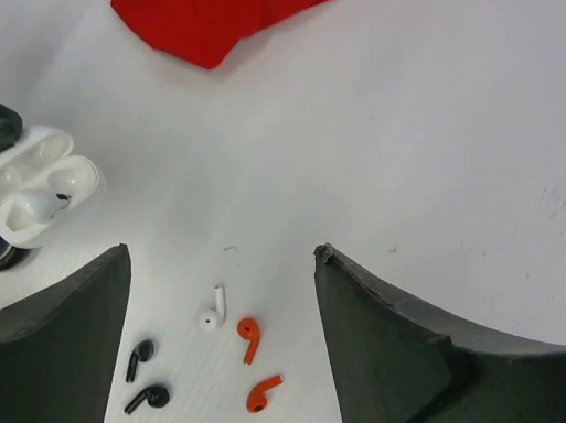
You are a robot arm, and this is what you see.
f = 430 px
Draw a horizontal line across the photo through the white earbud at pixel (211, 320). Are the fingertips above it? Yes.
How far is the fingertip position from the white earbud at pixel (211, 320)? Roughly 17.5 cm.
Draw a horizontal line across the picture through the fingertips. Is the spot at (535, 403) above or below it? Below.
